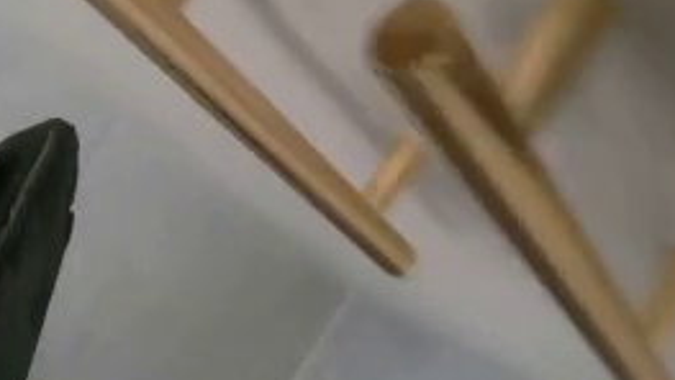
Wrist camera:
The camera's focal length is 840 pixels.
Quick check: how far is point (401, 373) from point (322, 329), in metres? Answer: 0.106 m
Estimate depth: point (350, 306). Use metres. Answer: 0.929 m
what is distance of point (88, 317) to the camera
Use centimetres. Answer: 69.5 cm
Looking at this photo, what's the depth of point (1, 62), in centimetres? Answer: 56.4 cm
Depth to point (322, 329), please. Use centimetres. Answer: 92.0 cm
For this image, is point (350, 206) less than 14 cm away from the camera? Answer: no
